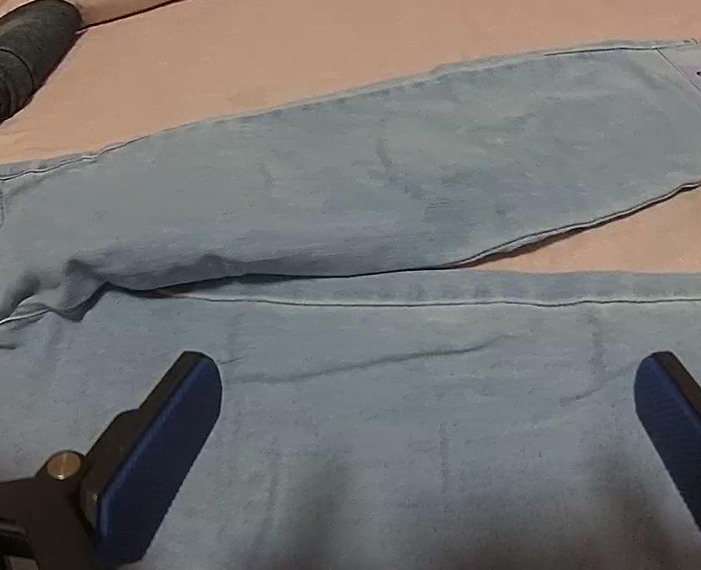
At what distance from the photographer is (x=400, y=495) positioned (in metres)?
0.17

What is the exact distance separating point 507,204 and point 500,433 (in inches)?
4.39

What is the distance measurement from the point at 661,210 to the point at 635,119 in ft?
0.24

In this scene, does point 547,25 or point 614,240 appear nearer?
point 614,240

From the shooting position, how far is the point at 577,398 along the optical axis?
0.18m

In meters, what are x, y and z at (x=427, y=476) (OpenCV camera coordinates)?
(0.025, 0.070, 0.175)

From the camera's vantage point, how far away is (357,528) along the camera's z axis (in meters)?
0.17

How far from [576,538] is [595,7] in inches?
16.10

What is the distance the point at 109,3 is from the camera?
1.875ft

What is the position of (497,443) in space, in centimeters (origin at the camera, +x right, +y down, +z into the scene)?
(5.2, 5.9, 17.5)

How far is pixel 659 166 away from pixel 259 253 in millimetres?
209

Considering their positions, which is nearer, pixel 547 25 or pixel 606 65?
pixel 606 65

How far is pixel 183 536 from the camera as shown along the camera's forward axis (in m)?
0.18

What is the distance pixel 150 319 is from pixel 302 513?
12.6 cm

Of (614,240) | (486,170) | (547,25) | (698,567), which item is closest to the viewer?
(698,567)

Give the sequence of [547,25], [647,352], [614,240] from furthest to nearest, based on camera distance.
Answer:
1. [547,25]
2. [614,240]
3. [647,352]

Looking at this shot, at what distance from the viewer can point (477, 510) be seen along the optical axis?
164 mm

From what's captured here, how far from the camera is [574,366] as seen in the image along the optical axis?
18.4cm

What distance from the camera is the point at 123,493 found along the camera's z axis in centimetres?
7.7

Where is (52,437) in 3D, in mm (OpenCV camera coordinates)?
(-152, 80, 217)

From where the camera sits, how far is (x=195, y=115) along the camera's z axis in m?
0.37

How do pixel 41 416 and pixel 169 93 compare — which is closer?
pixel 41 416

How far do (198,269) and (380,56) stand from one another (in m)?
0.23
